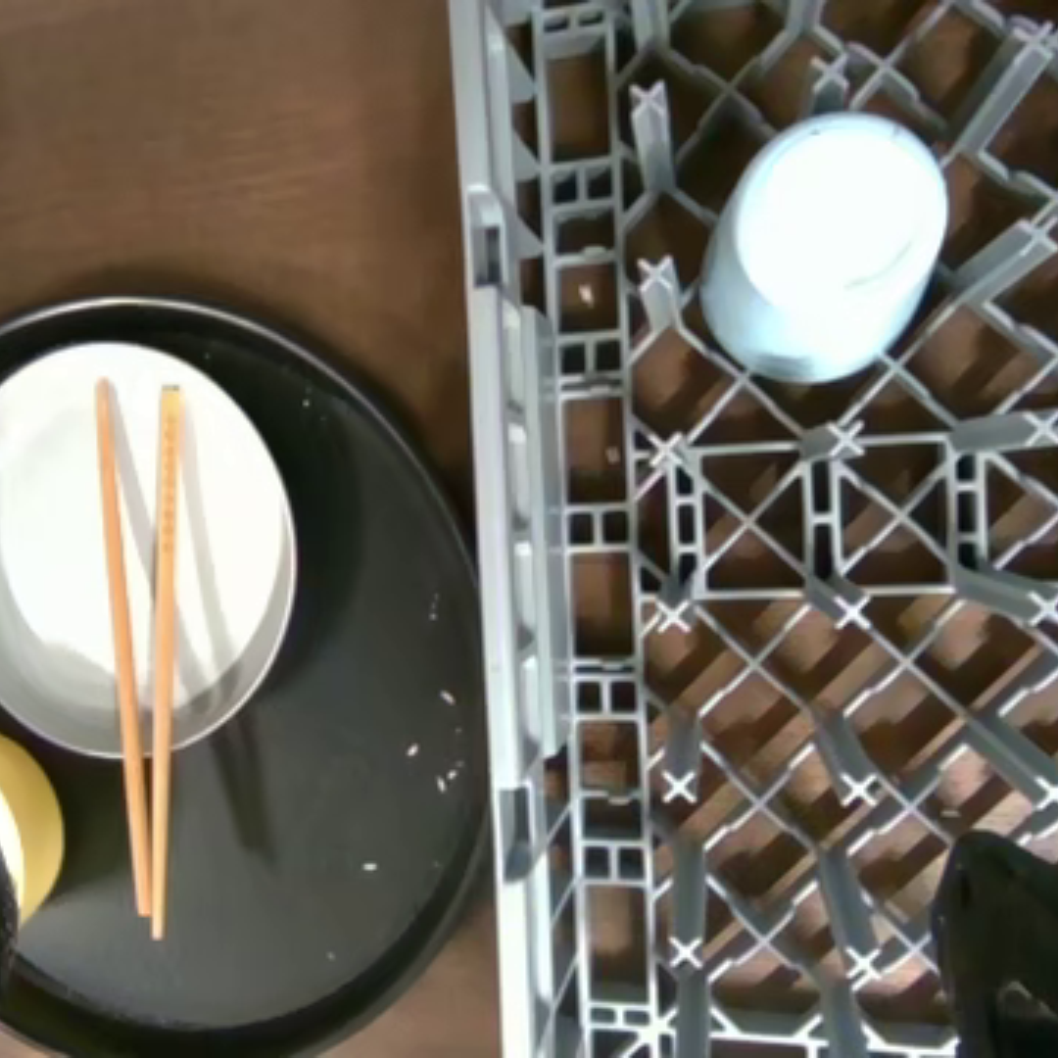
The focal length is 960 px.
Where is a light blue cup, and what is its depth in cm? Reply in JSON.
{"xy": [830, 230], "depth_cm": 26.6}
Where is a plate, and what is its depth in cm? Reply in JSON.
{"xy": [19, 548], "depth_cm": 46.2}
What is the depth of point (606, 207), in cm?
37.3
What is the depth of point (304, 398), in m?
0.421
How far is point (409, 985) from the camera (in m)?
0.405
